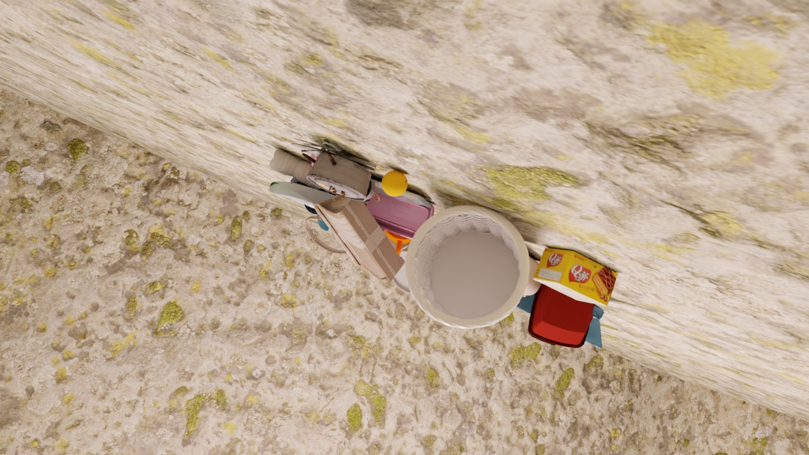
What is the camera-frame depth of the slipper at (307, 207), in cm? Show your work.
Edge pixels: (293, 178), (324, 191)
Actual size parallel to the image plane ~ 7.7 cm
Size in the image = sqrt((324 - 293)**2 + (191 - 178)**2) = 34 px
Focal length ~ 580 px
Depth = focal length * actual size / size in the image = 580 * 7.7 / 34 = 131.4 cm
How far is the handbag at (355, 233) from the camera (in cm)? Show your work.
Edge pixels: (315, 211), (404, 260)
Actual size parallel to the image plane ~ 19.4 cm
Size in the image = sqrt((404 - 315)**2 + (260 - 211)**2) = 102 px
Depth = focal length * actual size / size in the image = 580 * 19.4 / 102 = 110.3 cm
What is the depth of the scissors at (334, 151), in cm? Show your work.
Edge pixels: (292, 144), (375, 164)
Actual size parallel to the image plane ~ 14.0 cm
Size in the image = sqrt((375 - 292)**2 + (164 - 144)**2) = 85 px
Depth = focal length * actual size / size in the image = 580 * 14.0 / 85 = 95.5 cm
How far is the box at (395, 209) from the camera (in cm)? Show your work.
Edge pixels: (375, 183), (434, 211)
Actual size parallel to the image plane ~ 11.9 cm
Size in the image = sqrt((434 - 375)**2 + (211 - 183)**2) = 65 px
Depth = focal length * actual size / size in the image = 580 * 11.9 / 65 = 106.2 cm
